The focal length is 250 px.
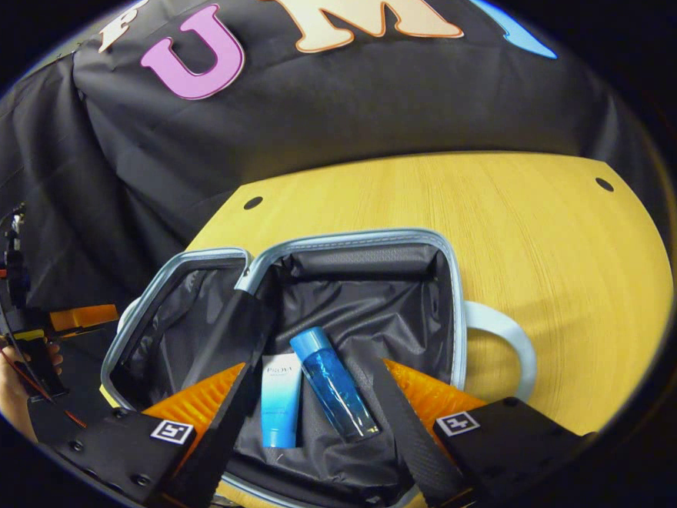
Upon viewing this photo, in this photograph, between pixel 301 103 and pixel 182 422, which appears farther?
pixel 301 103

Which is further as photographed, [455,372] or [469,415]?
[455,372]

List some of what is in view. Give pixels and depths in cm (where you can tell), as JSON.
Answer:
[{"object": "round wooden table", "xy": [548, 233]}, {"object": "blue bottle", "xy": [334, 383], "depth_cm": 20.0}, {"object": "pale loop handle", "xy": [512, 341]}, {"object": "white-and-blue tube", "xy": [281, 399], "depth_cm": 20.0}, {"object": "open suitcase", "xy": [355, 245], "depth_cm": 27.0}]

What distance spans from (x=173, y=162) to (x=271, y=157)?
1.074 ft

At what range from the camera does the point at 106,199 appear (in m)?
0.514

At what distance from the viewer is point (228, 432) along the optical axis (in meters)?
0.073

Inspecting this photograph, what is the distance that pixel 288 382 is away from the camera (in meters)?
0.217

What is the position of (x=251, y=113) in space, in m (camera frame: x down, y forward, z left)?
(-0.379, 0.464, 0.192)

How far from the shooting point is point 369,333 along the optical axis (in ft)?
0.852

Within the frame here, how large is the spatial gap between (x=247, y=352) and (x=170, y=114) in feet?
2.258

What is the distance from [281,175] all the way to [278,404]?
604 millimetres

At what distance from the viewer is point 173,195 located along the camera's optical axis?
0.666 m

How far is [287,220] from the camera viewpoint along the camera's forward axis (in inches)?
18.50

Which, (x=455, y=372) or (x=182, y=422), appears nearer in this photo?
(x=182, y=422)

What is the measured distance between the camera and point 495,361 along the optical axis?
195mm

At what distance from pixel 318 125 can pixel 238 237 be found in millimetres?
340

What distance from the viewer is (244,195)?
617mm

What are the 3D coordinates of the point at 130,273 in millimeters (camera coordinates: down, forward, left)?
(70, 620, 709)
